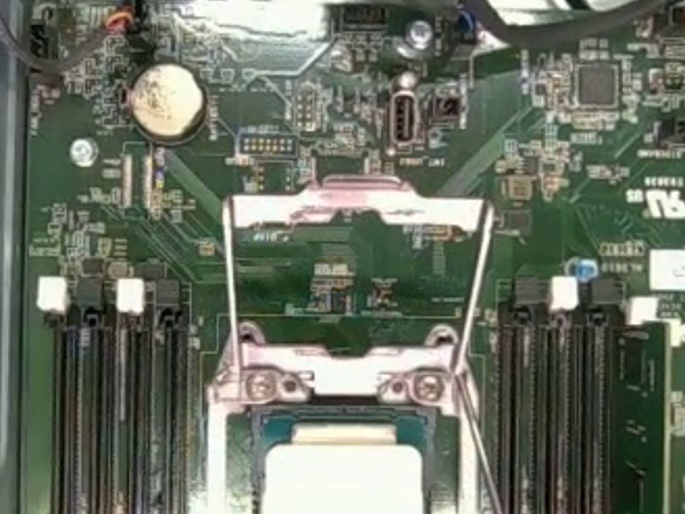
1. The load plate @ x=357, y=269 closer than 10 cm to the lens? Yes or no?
no
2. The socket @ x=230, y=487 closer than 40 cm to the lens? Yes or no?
yes
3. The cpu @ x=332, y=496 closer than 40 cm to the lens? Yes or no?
yes
